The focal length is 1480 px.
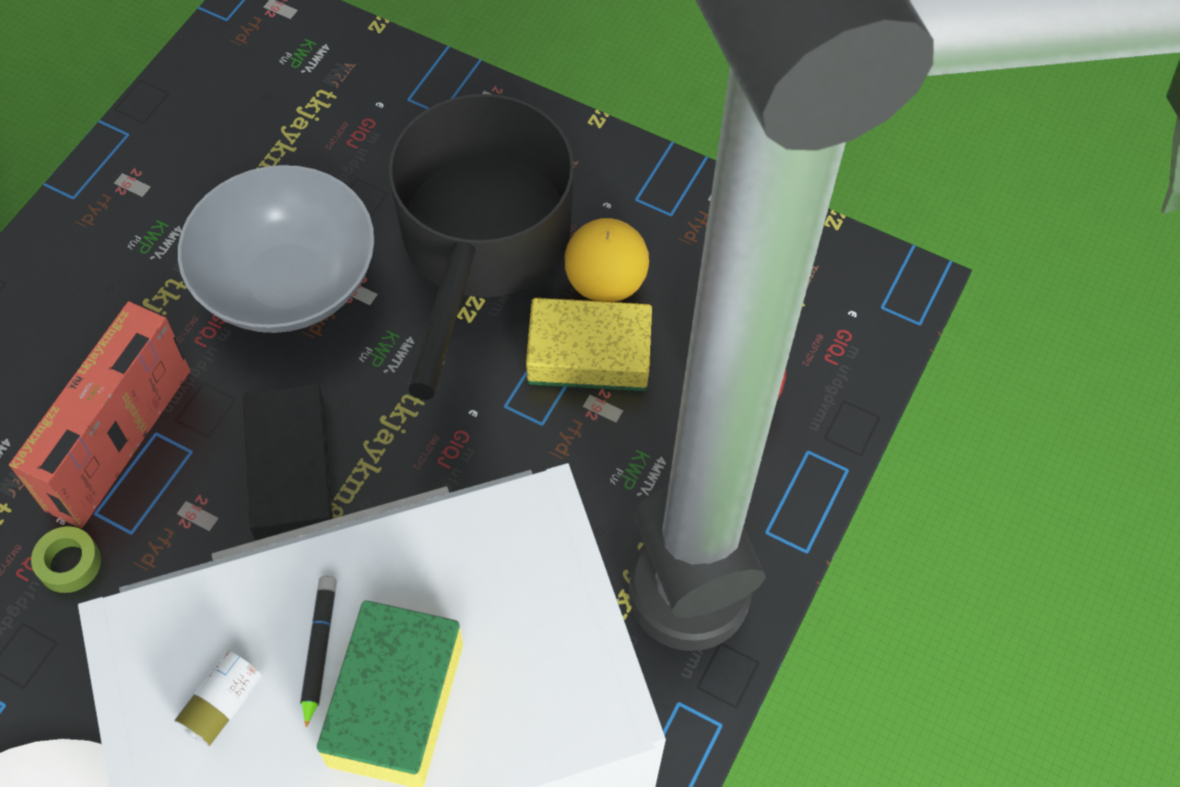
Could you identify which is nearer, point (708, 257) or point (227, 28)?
point (708, 257)

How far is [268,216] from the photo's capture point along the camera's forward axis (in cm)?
142.5

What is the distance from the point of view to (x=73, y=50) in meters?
2.766

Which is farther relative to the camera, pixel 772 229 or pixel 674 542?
pixel 674 542

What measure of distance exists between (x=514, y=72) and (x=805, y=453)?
5.260 feet

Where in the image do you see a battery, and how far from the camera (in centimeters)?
(218,698), 86.3 centimeters

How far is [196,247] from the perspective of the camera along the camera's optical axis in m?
1.382

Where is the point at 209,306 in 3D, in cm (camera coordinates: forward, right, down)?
(134.4, -34.6, -7.9)

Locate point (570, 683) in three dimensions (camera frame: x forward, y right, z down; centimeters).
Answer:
(89.7, -1.2, 17.6)

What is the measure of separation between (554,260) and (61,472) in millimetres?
485

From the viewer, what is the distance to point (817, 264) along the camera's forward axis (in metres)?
1.428

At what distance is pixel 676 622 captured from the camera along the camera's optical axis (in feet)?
3.991

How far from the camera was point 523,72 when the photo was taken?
275.7 cm

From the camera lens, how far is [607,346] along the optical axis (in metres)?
1.336

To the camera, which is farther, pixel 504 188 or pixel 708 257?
pixel 504 188

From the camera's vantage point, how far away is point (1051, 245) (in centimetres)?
258.8

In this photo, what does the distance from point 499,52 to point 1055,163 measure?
40.98 inches

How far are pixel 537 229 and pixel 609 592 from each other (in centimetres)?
49.6

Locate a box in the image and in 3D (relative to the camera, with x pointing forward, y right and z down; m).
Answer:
(101, 416), at (1.241, -0.410, 0.019)
